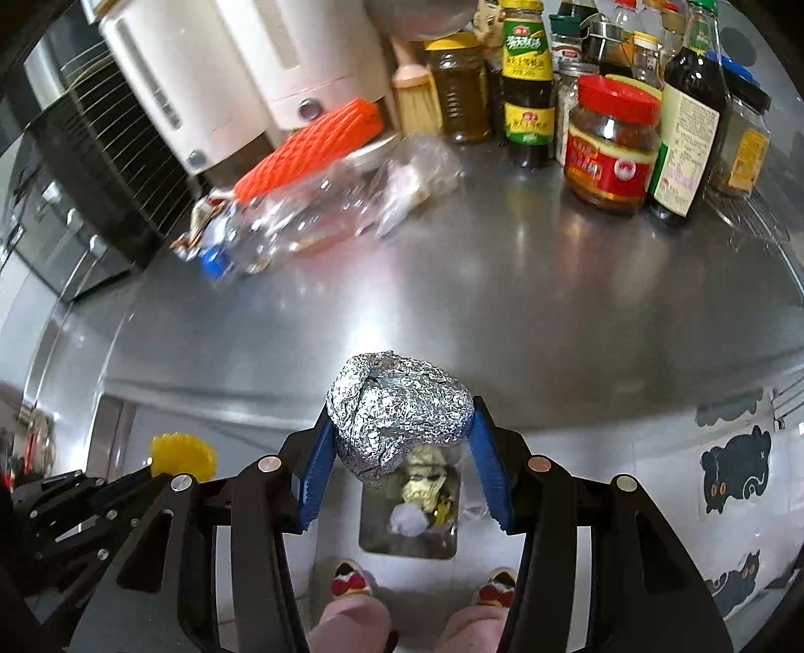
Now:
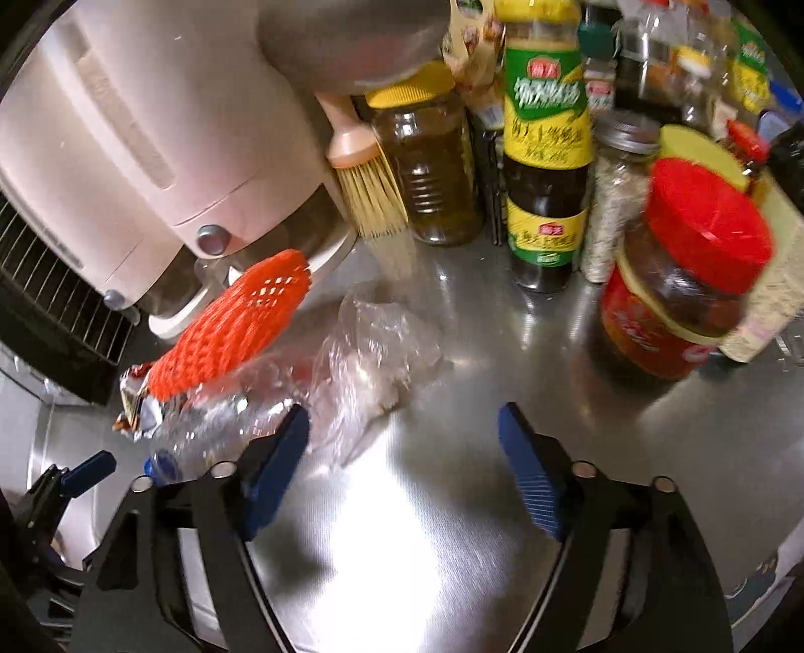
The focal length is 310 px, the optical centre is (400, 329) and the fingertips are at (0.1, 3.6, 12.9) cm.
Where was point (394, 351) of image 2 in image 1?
[434, 161]
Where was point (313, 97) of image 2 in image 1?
[389, 40]
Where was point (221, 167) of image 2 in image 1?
[331, 64]
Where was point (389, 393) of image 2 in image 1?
[426, 186]
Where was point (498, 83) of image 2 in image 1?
[503, 44]
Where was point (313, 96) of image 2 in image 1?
[389, 39]
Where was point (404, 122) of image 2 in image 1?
[445, 60]
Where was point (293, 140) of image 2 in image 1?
[372, 61]
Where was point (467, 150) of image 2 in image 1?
[484, 86]
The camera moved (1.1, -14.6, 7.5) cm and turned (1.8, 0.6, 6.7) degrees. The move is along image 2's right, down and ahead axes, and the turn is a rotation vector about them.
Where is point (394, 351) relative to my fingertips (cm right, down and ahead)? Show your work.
Match in image 1: (434, 161)
Lens distortion: too large to triangulate
Estimated depth ≈ 15.4 cm
Right of the camera = (x - centre x) * depth / focal length = (394 - 400) * 15.4 / 310 = -0.3 cm
Down from the camera = (y - centre y) * depth / focal length = (351 - 329) * 15.4 / 310 = 1.1 cm
From the fingertips = (right, down, depth) - fingertips = (-0.3, 1.1, 15.4) - (0.1, 3.6, 12.9) = (-0.4, -2.5, 2.5) cm
If I closed now, would that point be between the fingertips? no
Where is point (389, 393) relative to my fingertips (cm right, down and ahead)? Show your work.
Match in image 1: (426, 186)
Lens distortion: too large to triangulate
Estimated depth ≈ 16.2 cm
Right of the camera = (x - centre x) * depth / focal length = (389 - 400) * 16.2 / 310 = -0.6 cm
Down from the camera = (y - centre y) * depth / focal length = (393 - 329) * 16.2 / 310 = 3.3 cm
From the fingertips = (right, down, depth) - fingertips = (-0.6, 3.3, 16.2) - (0.1, 3.6, 12.9) = (-0.7, -0.3, 3.3) cm
If I closed now, would that point be between the fingertips? no
